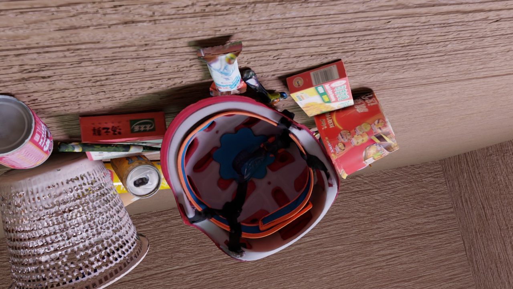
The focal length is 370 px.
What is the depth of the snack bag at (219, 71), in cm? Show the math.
Edges: (219, 45), (228, 95)
Physical size parallel to the image plane ≈ 5.5 cm
Size in pixels = √((228 − 219)² + (95 − 45)²) = 51 px
Distance from the camera = focal length × physical size / size in pixels = 370 × 5.5 / 51 = 39.9 cm
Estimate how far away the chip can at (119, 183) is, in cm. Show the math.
Edges: (104, 163), (169, 187)
Physical size parallel to the image plane ≈ 15.5 cm
Size in pixels = √((169 − 104)² + (187 − 163)²) = 69 px
Distance from the camera = focal length × physical size / size in pixels = 370 × 15.5 / 69 = 83.1 cm
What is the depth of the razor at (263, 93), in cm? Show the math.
Edges: (243, 70), (286, 98)
Physical size parallel to the image plane ≈ 6.9 cm
Size in pixels = √((286 − 243)² + (98 − 70)²) = 51 px
Distance from the camera = focal length × physical size / size in pixels = 370 × 6.9 / 51 = 50.1 cm
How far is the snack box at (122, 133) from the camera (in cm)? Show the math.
Edges: (81, 137), (165, 132)
Physical size parallel to the image plane ≈ 12.3 cm
Size in pixels = √((165 − 81)² + (137 − 132)²) = 84 px
Distance from the camera = focal length × physical size / size in pixels = 370 × 12.3 / 84 = 54.2 cm
